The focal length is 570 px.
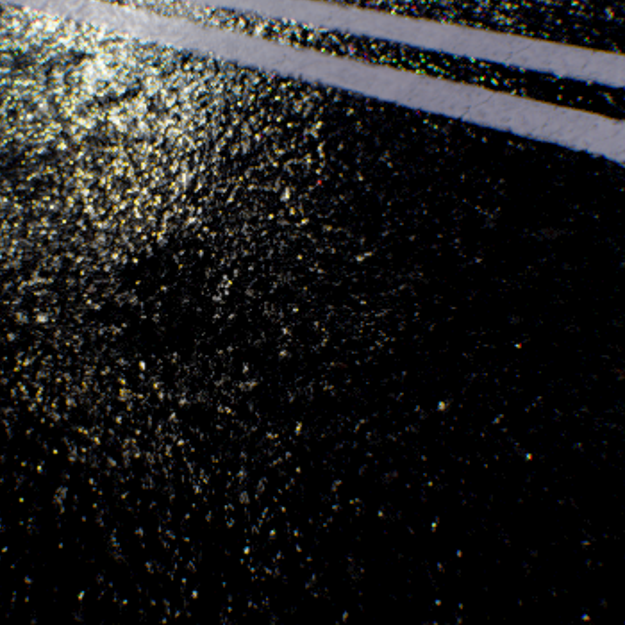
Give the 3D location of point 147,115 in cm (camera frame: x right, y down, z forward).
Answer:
(-46, -55, 152)

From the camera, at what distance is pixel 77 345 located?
1074 millimetres

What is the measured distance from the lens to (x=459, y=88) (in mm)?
1510

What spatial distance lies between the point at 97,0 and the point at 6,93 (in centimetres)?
58

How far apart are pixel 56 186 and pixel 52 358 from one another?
0.53 m

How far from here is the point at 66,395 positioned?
1.01m

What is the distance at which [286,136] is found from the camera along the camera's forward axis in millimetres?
1433

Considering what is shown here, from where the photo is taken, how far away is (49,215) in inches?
51.2

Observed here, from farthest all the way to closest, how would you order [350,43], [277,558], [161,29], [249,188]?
[161,29] → [350,43] → [249,188] → [277,558]

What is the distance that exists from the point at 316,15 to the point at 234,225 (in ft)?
2.97

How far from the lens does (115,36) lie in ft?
5.88

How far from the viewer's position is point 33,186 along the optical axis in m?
1.37

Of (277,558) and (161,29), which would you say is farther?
(161,29)

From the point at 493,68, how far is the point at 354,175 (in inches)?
20.4

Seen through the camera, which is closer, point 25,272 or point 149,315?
point 149,315

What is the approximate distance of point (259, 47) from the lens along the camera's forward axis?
5.54 feet

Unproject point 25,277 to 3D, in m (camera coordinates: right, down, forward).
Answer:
(-0.64, -0.08, 1.18)

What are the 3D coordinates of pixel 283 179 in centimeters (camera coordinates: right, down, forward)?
(-8, -31, 134)

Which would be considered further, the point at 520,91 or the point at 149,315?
the point at 520,91

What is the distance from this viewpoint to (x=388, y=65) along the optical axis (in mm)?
1590

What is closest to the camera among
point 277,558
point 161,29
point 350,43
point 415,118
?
point 277,558

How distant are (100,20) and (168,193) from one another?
979 millimetres

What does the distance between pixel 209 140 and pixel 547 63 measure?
0.86m
